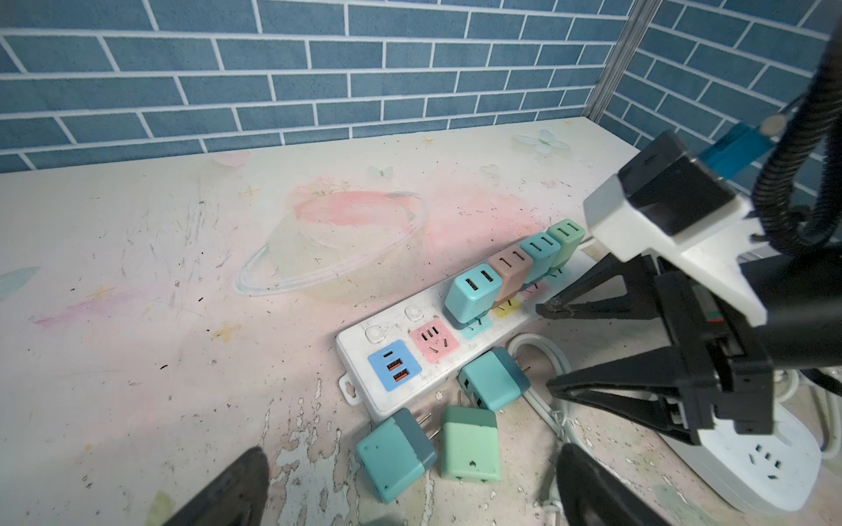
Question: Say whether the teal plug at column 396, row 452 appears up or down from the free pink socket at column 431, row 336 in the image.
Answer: Down

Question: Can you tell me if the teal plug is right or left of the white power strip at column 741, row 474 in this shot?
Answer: Left

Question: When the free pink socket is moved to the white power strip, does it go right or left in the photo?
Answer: Right

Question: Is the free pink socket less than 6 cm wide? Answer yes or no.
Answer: Yes

